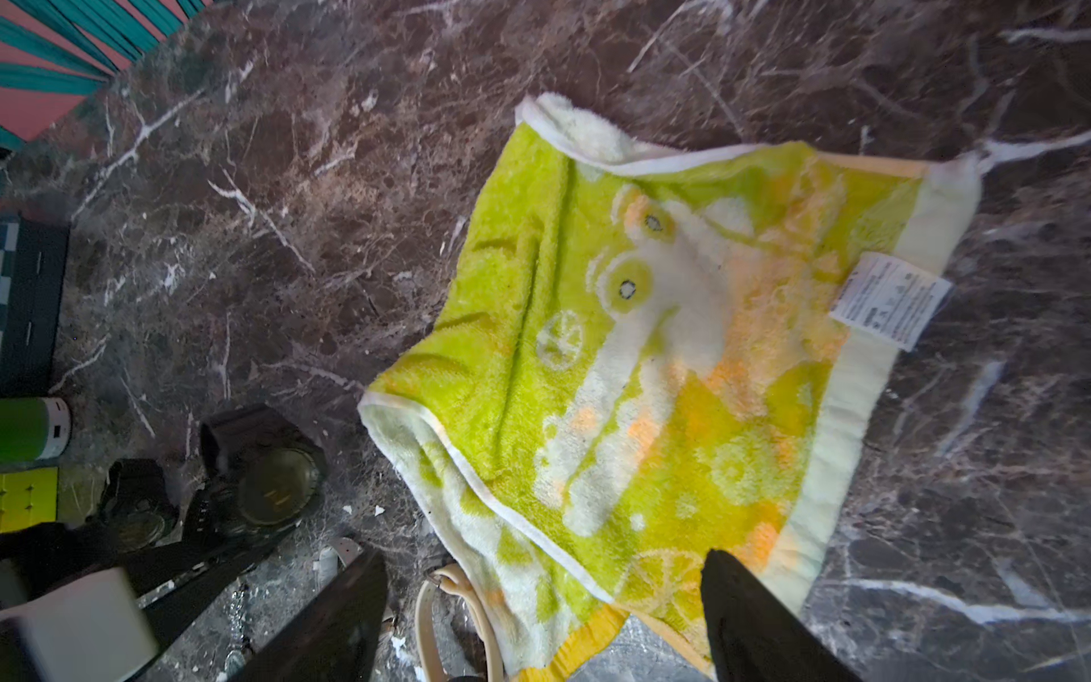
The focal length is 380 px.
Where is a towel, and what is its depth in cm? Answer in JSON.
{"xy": [590, 330], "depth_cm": 20.7}
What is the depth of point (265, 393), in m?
0.31
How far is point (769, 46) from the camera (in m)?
0.19
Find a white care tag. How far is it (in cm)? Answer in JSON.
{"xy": [891, 299], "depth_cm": 16.7}
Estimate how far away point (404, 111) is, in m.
0.27
